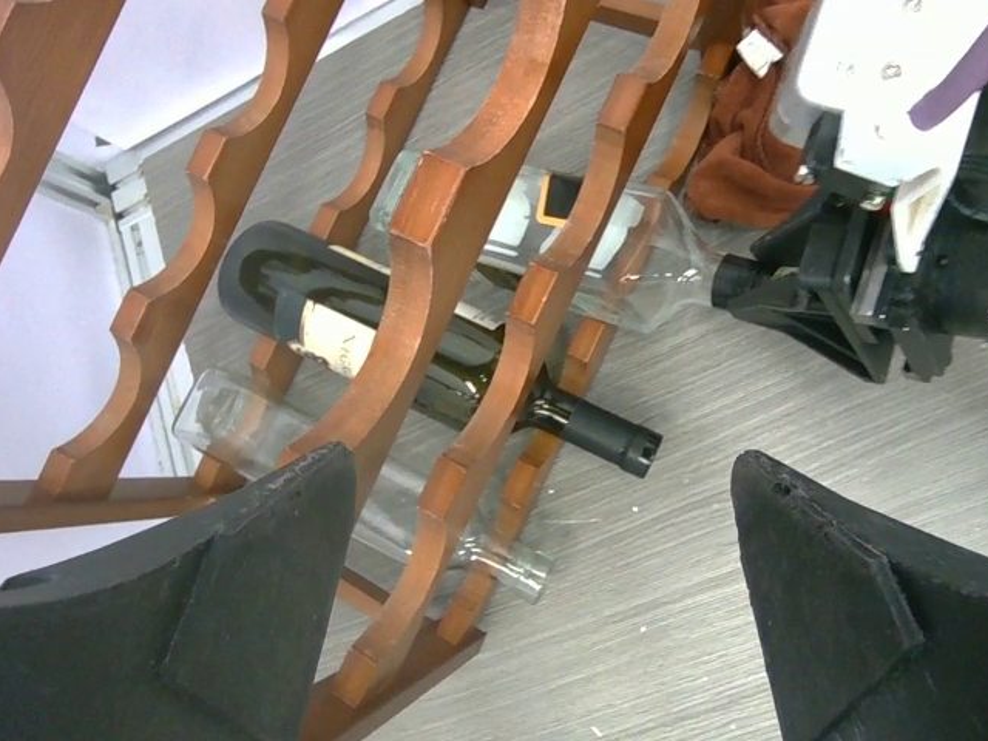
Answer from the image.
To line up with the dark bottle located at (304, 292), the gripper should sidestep left.
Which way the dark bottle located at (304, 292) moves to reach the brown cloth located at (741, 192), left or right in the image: right.
